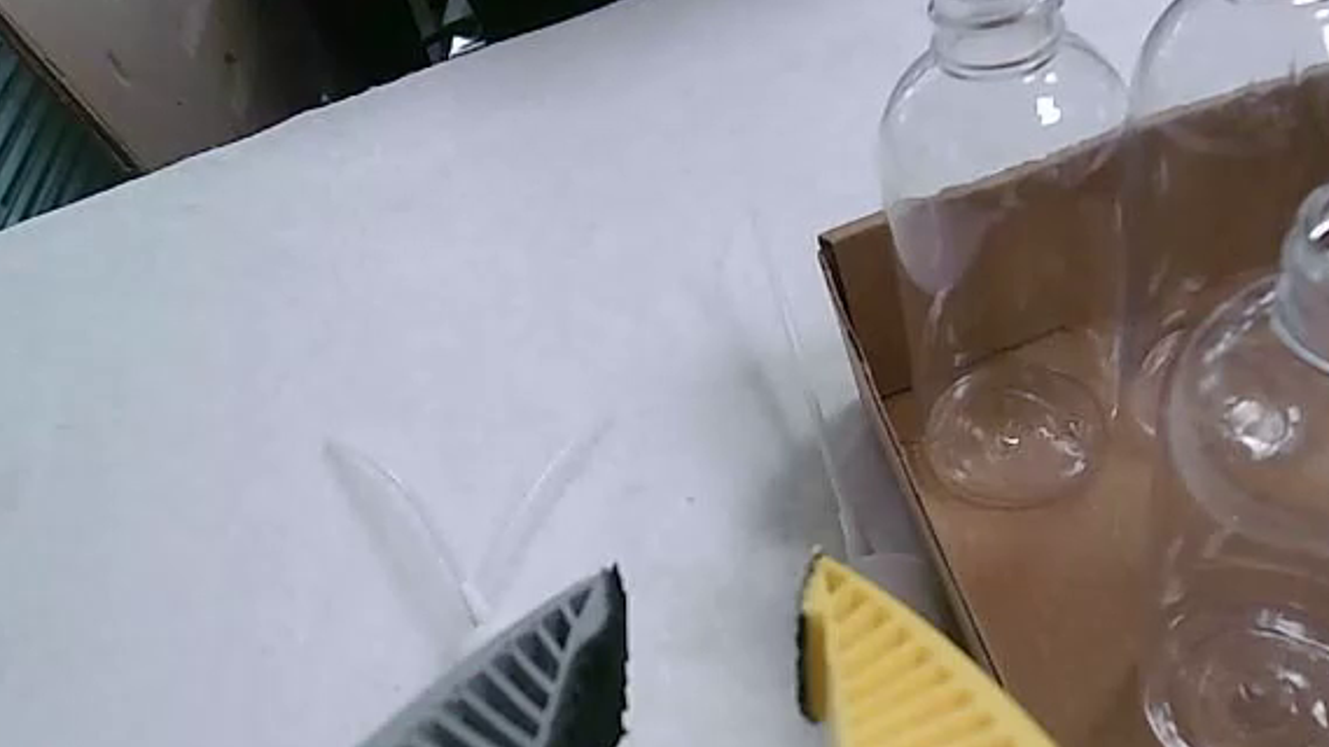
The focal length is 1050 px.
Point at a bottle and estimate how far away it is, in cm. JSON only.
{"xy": [1005, 253], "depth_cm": 18.7}
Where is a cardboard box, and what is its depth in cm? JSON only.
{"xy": [1047, 601], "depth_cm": 21.2}
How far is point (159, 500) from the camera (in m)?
0.307
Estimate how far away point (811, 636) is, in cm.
12.4
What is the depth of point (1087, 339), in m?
0.222
